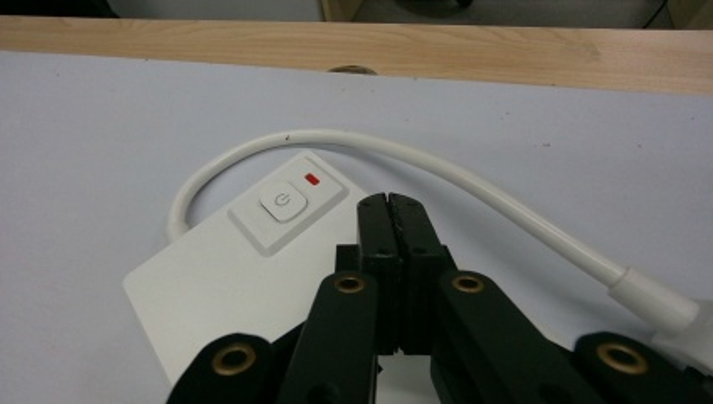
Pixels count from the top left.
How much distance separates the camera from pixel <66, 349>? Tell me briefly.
It's roughly 13.8 centimetres from the lens.

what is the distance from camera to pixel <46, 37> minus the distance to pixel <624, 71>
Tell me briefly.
Roughly 15.1 centimetres.

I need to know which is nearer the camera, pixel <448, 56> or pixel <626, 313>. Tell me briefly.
I'd say pixel <626, 313>.

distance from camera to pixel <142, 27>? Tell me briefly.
Approximately 35.5 centimetres.

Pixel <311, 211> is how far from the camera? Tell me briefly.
Estimated at 12.9 centimetres.

